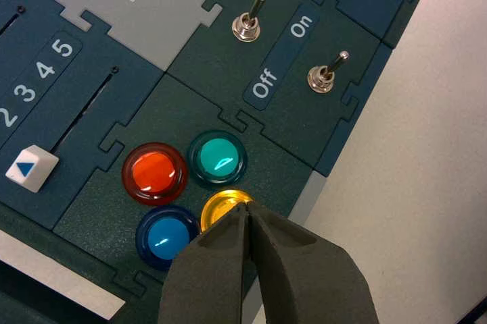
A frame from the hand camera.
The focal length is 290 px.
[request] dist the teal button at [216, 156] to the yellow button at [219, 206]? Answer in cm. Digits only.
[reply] 2.6
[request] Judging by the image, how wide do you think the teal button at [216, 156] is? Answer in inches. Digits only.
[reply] 1.2
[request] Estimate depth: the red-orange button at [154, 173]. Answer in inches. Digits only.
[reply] 5.6
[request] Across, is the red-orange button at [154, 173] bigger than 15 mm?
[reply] yes
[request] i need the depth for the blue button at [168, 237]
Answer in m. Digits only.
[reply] 0.142
